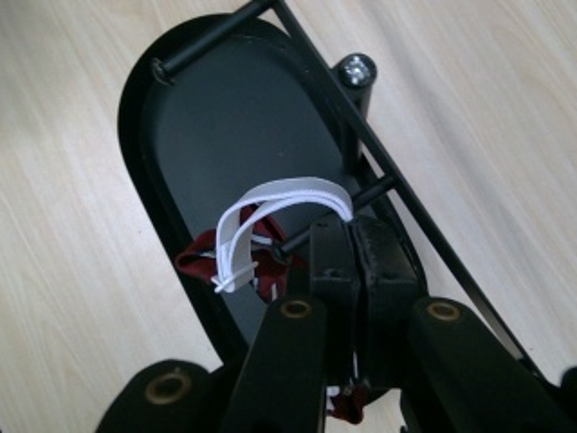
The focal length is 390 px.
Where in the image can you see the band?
(280,192)

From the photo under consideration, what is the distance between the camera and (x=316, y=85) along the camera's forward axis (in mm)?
293

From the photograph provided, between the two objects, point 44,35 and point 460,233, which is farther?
point 44,35

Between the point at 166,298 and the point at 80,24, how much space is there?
23.9 centimetres

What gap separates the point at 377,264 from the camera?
0.080m

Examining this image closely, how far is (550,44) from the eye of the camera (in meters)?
0.281

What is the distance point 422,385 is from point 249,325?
0.804 feet

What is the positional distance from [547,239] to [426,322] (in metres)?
0.264

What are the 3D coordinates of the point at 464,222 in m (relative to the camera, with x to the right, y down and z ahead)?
(0.130, 0.005, 0.282)

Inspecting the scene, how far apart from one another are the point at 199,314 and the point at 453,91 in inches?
10.10

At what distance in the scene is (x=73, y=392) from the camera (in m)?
0.313

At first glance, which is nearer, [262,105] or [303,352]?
[303,352]

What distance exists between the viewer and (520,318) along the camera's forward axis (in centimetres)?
27.4

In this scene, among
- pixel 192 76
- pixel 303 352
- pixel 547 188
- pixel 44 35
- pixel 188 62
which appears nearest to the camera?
pixel 303 352

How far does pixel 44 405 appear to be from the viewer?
1.035ft

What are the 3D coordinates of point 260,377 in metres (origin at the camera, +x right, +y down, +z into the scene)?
(-0.004, 0.023, 0.055)

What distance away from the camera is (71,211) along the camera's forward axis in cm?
32.3

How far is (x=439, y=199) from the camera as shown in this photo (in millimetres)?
285
